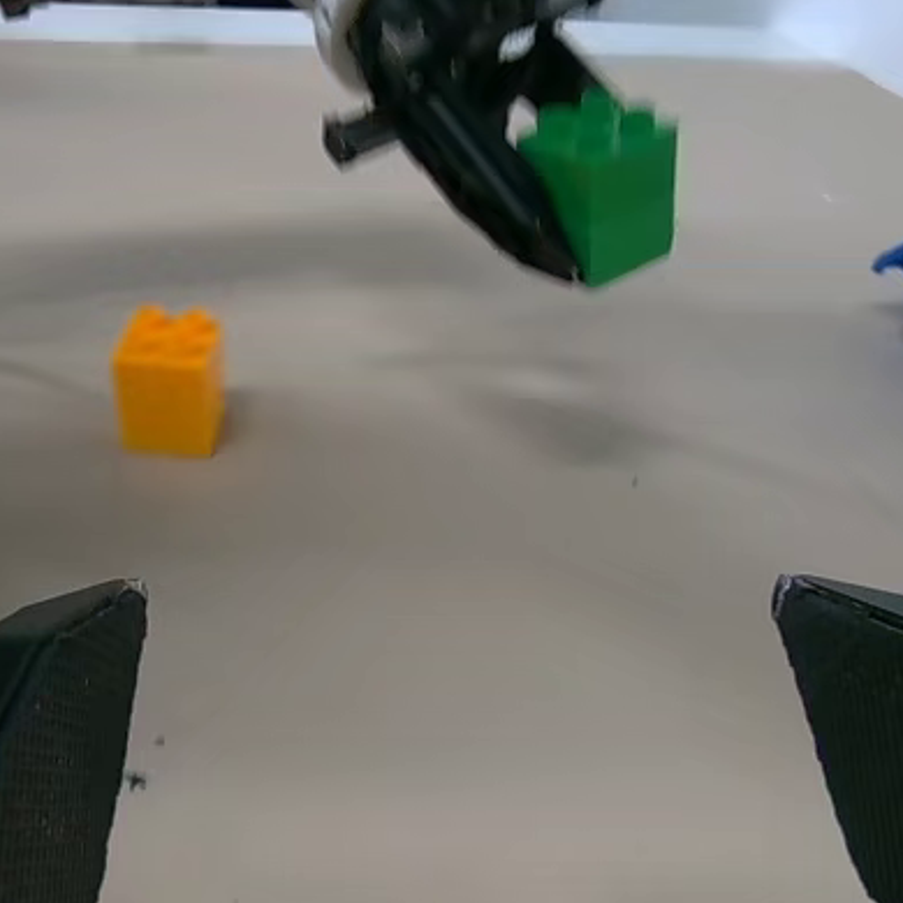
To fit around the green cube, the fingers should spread 4.0 cm.
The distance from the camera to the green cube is 26.3 cm.
